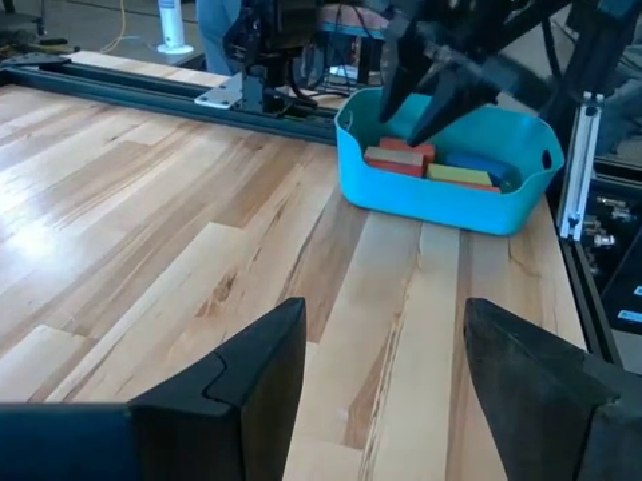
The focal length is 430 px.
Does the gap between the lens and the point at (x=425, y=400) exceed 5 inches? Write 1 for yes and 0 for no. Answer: 1
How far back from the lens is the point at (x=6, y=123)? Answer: 52.7 centimeters
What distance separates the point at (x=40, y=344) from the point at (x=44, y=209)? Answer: 16.2 centimeters
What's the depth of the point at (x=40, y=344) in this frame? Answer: 27.6 centimeters
